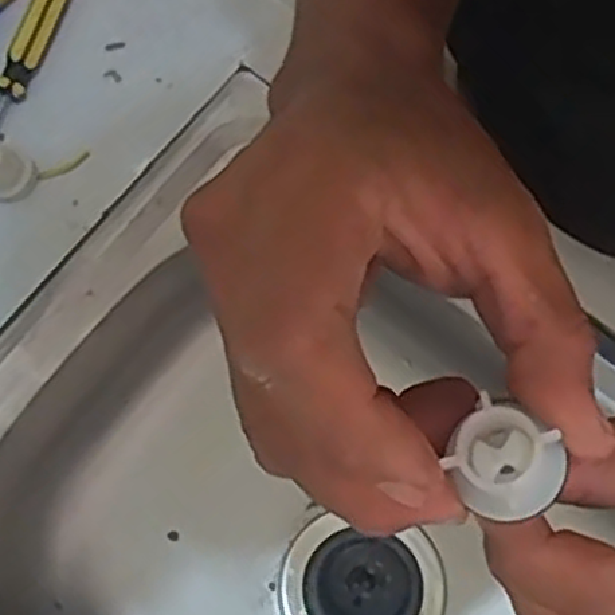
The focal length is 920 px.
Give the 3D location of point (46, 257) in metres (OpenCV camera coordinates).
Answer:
(-0.155, -0.030, 0.555)

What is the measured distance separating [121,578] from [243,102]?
1.046 ft

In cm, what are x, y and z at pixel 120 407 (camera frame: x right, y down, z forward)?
(-12.3, 6.6, 61.1)

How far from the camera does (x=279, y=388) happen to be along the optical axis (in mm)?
173

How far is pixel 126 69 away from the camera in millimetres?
581

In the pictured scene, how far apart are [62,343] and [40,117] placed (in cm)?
14.2

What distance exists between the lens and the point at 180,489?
2.061 feet

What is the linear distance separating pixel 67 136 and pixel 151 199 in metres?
0.068

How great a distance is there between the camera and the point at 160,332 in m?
0.609

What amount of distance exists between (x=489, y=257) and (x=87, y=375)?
0.431 meters

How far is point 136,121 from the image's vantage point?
1.880 ft

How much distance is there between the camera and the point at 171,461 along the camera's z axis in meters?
0.625

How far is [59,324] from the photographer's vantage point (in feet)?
1.793

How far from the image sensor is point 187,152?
56.4 cm

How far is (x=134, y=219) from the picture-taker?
0.556 metres

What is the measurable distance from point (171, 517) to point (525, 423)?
1.515 feet

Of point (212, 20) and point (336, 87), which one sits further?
point (212, 20)

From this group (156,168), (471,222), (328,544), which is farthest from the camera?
(328,544)

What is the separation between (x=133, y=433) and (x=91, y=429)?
0.027 meters

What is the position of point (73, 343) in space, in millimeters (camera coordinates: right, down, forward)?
(-139, 21, 552)

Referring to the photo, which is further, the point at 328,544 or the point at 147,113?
the point at 328,544

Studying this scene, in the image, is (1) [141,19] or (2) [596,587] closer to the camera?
(2) [596,587]

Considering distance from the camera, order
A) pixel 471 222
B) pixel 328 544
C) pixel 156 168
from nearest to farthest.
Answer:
pixel 471 222, pixel 156 168, pixel 328 544
